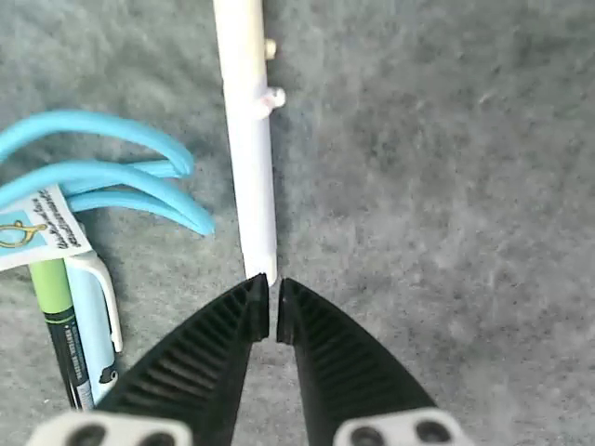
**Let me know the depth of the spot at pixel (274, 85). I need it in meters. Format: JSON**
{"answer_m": 0.127}

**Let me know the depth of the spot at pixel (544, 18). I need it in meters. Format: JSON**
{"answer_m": 0.116}

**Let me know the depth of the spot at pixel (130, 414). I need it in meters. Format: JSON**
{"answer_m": 0.077}

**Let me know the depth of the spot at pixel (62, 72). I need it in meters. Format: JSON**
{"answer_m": 0.128}

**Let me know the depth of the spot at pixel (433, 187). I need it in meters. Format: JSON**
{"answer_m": 0.139}

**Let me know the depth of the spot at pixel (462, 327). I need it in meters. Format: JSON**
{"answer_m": 0.165}

